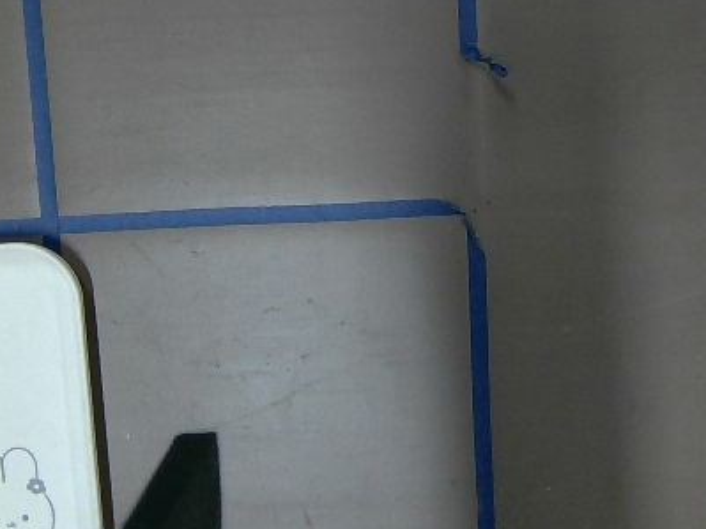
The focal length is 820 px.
Operator: The gripper tips — how far from the rabbit drawing at pixel (9, 512), in cm?
Robot: roughly 42.9 centimetres
